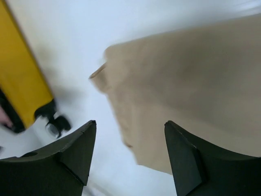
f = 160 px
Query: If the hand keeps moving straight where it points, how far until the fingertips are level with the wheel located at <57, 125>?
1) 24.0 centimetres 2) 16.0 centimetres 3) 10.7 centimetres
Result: 2
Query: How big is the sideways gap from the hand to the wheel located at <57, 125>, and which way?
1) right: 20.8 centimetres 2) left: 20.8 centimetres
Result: 2
